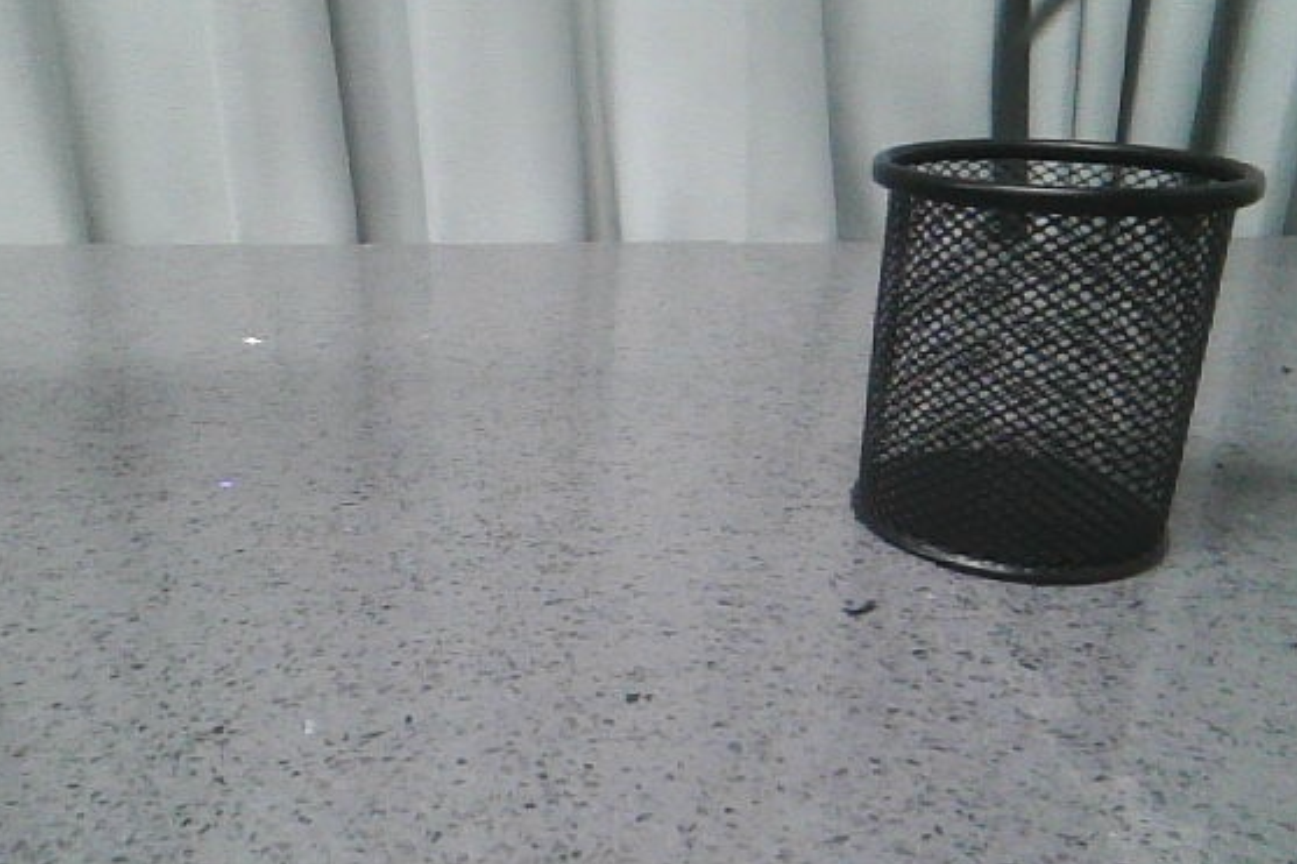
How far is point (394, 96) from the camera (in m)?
0.683
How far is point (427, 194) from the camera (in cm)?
67.2
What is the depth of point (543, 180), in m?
0.663
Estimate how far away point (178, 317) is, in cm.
72.9
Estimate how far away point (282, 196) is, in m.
0.660
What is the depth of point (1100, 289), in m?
0.256
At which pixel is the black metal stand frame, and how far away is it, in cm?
(1018, 17), 74.3 cm
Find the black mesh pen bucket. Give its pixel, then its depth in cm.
(1042, 306), 26.1 cm
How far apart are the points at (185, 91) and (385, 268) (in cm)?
15.4
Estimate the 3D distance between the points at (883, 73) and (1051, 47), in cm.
9.2
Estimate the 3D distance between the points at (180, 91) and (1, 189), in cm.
11.8
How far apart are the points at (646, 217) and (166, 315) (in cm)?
31.2
